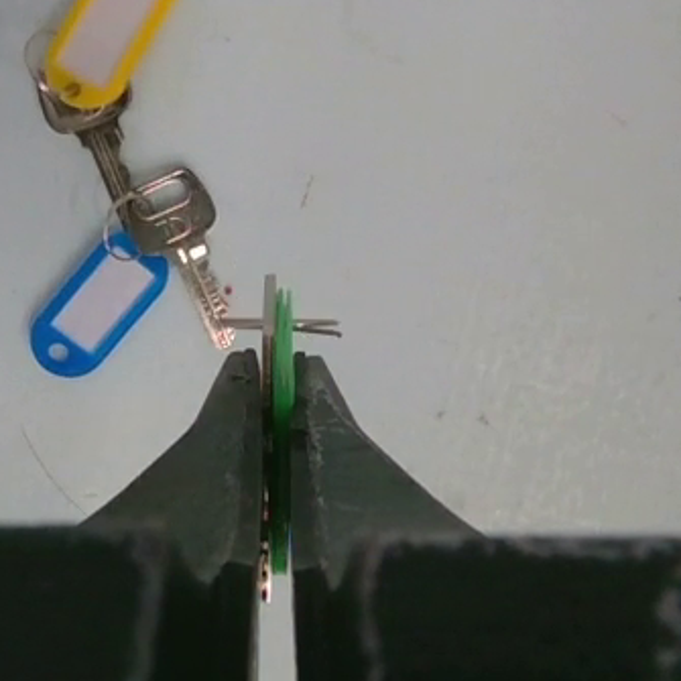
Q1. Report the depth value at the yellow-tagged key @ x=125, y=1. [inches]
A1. 9.2in

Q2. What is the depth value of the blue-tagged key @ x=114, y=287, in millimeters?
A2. 249mm

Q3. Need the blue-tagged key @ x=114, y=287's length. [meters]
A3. 0.044m

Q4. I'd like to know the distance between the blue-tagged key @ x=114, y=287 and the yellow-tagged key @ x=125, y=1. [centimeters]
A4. 7.9cm

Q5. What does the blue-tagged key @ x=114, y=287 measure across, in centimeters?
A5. 2.2cm

